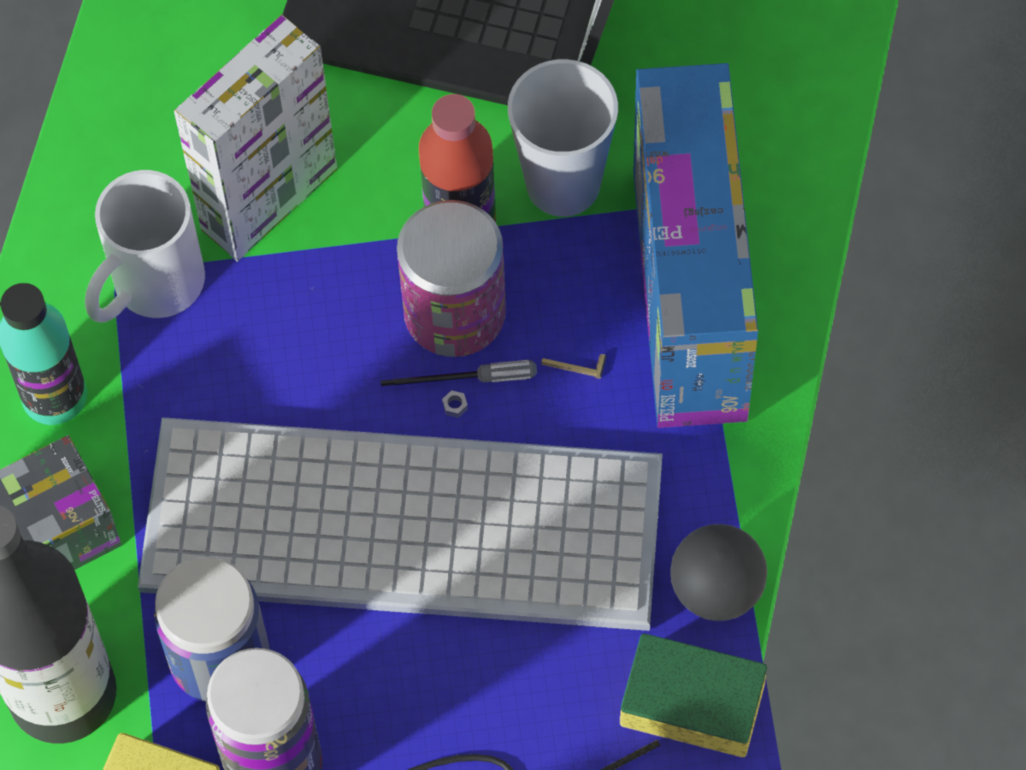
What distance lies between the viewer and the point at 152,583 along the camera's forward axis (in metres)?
2.289

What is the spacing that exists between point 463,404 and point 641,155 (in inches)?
8.64

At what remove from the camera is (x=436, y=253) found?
228.5 centimetres

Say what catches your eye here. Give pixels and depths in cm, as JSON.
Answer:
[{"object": "jar", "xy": [262, 713], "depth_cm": 210.2}, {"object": "sponge", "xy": [692, 695], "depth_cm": 222.5}]

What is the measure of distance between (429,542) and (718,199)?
12.33 inches

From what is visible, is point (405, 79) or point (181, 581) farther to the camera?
point (405, 79)

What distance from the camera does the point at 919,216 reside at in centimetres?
340.8

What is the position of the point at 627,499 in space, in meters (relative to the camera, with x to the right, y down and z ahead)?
(0.081, 0.080, 2.306)

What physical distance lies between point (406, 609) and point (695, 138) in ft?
1.260

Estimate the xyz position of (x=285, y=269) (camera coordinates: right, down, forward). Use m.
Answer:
(-0.166, -0.084, 2.405)

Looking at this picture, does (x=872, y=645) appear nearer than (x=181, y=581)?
No

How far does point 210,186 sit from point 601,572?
15.28 inches

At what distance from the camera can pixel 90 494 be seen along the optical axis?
2.259m

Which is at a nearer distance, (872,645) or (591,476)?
(591,476)

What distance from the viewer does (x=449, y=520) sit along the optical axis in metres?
2.305

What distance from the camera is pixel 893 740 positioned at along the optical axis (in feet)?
10.404

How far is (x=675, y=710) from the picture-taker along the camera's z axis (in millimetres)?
2220

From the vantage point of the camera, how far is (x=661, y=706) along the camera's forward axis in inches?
87.47
